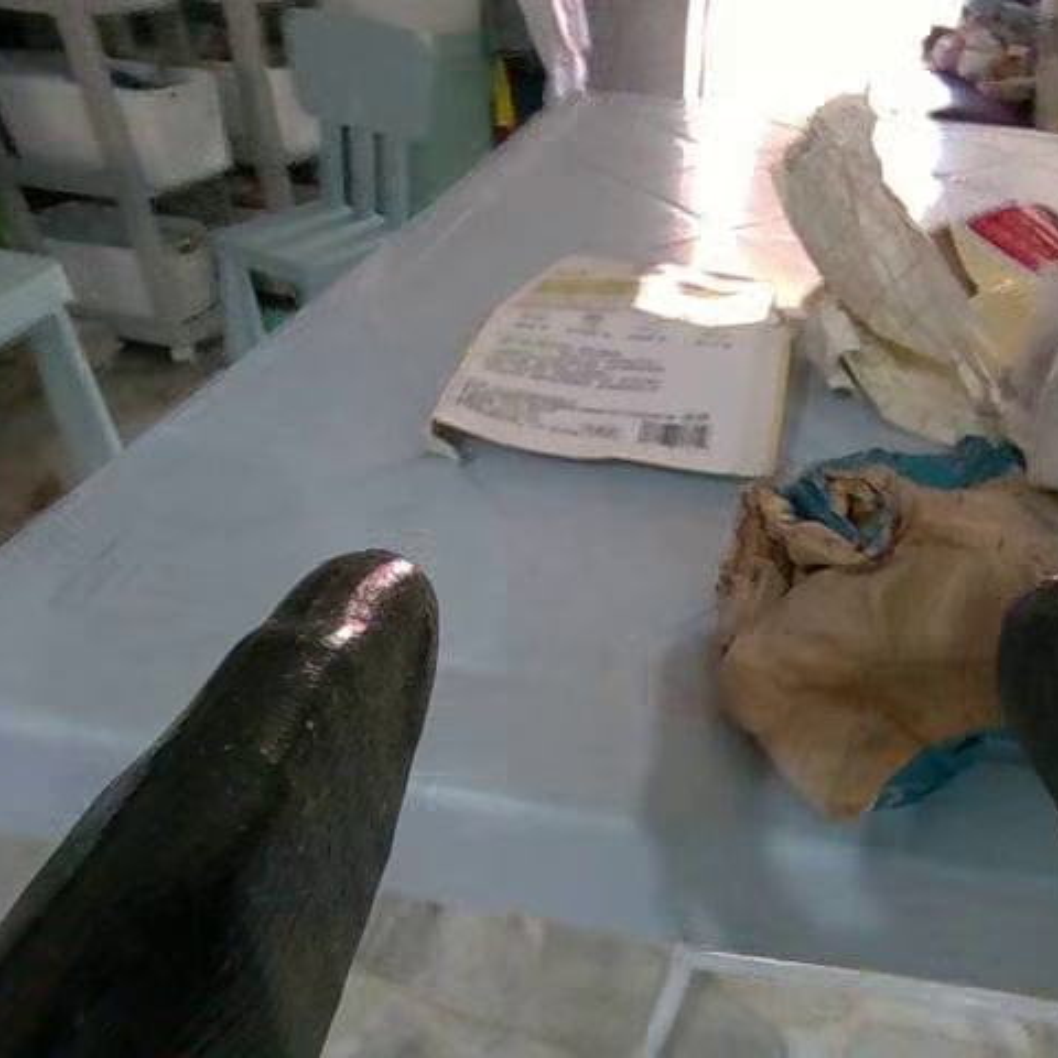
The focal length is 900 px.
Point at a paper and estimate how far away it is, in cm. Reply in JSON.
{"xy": [655, 364], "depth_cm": 29.7}
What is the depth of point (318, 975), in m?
0.071
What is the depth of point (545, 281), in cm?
35.1
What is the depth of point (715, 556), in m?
0.243
